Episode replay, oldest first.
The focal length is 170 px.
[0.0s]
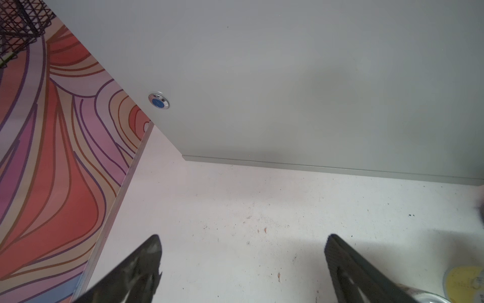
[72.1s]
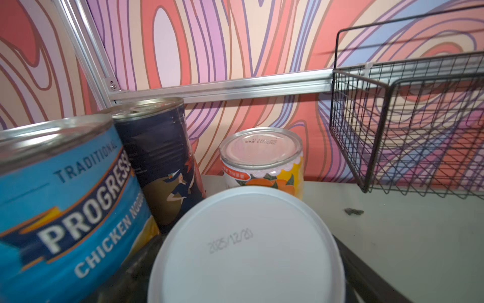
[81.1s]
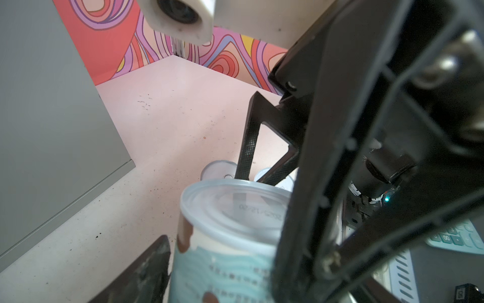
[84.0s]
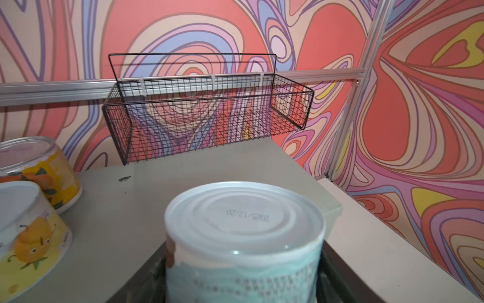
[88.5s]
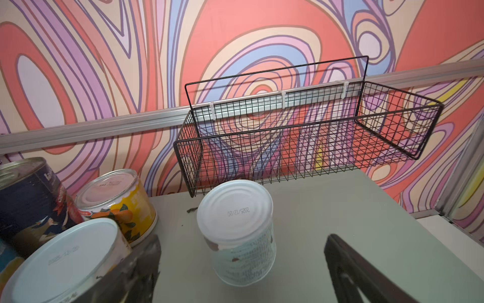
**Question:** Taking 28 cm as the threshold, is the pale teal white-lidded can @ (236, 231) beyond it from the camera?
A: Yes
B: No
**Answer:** B

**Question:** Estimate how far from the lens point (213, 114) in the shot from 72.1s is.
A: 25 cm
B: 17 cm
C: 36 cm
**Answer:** C

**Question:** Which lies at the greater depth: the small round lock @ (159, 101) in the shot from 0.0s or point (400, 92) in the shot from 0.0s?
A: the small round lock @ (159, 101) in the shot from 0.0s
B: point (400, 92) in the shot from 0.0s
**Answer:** A

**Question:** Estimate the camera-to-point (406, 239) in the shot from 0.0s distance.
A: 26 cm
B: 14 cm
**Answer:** A

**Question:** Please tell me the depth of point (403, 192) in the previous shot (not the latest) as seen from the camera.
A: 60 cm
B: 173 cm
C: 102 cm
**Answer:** A

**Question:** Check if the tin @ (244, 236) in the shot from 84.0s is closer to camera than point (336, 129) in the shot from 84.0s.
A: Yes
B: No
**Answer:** A

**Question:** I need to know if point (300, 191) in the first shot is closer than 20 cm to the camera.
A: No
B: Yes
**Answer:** A

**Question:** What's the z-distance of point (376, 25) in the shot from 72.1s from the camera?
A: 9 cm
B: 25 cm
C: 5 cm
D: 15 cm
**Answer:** B

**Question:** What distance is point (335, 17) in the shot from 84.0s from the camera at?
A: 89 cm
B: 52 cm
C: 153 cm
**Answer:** B

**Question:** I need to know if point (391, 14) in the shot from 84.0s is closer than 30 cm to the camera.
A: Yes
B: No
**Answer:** B

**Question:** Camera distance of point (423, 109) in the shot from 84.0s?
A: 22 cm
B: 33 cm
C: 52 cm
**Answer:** C

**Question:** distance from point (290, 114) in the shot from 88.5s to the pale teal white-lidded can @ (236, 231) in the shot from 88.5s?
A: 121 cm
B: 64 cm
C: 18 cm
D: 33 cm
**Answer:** D

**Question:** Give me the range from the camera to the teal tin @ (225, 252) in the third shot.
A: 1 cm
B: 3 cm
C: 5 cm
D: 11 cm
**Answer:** C

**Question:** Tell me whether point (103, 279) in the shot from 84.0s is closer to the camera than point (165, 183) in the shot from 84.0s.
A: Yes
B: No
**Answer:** A

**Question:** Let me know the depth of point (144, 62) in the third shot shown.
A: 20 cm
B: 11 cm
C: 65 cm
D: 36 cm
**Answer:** C

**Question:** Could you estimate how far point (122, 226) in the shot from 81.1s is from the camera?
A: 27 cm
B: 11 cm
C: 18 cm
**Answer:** A

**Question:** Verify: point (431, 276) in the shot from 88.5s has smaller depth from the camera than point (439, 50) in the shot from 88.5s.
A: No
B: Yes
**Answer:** B

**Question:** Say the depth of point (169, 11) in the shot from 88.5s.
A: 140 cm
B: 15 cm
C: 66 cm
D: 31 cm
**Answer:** D

